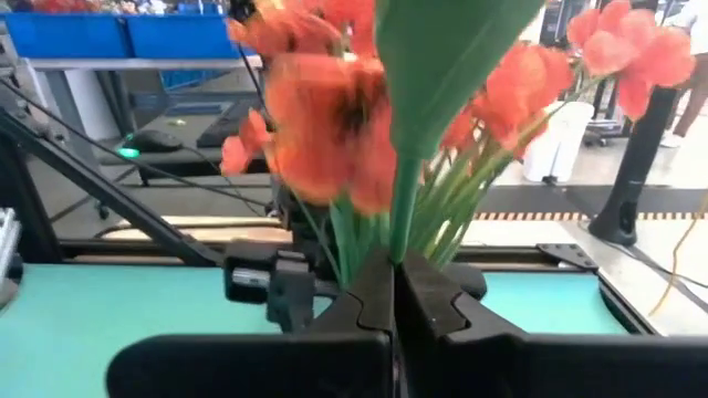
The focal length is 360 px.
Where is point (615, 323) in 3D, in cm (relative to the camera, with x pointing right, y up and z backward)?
(29.7, -14.3, -41.1)

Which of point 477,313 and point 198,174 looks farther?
point 198,174

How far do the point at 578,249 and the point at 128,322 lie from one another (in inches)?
23.51

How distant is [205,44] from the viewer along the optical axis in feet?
5.887

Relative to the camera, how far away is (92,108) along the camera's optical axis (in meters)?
2.467

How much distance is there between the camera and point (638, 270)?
185.1cm

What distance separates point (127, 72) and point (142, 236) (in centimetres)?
258.0

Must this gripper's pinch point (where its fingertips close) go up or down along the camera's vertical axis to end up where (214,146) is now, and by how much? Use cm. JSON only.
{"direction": "up", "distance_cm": 13.7}

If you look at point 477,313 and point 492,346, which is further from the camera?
point 477,313

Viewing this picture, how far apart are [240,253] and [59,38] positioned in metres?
2.135

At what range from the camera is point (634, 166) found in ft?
7.190

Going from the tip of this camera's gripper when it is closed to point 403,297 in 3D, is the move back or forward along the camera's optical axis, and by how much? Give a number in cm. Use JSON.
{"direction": "back", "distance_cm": 2.3}

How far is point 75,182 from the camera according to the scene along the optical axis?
0.416 m

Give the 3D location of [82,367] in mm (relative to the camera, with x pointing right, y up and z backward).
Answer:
(-276, -166, -351)

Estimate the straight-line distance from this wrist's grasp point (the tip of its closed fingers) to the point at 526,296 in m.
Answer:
0.408

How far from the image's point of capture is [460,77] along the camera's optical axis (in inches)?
2.96

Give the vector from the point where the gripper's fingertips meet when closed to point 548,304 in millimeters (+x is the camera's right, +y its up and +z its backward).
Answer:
(220, -109, -327)

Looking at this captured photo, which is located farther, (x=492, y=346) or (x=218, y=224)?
(x=218, y=224)

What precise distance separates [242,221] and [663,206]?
2.949m

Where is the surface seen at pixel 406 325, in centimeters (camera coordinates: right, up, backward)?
(1.1, -2.9, -8.4)

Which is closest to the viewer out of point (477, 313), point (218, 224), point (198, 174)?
point (477, 313)

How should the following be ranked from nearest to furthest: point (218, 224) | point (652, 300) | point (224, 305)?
point (224, 305) → point (218, 224) → point (652, 300)

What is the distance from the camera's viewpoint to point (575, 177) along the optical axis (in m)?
2.855

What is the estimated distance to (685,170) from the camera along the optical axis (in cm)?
257.9

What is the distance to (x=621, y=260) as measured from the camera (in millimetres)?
1942

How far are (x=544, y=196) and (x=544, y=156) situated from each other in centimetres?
40.1

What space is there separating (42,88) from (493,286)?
2.478 metres
